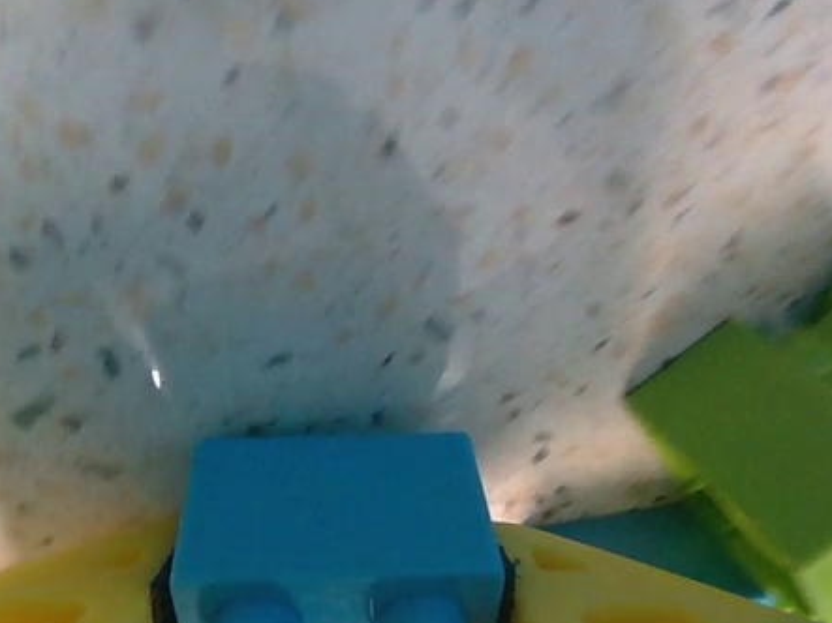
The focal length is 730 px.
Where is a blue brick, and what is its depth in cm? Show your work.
Position in the image: (338, 571)
Endpoints: (171, 587), (502, 587)
Span in pixels = 502 - 171 = 331 px
Real span ~ 3.2 cm
Distance from the camera = focal length * real span / span in pixels = 730 * 3.2 / 331 = 7.1 cm
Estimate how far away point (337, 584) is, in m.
0.07
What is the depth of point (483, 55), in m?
0.07
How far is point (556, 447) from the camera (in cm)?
10.4
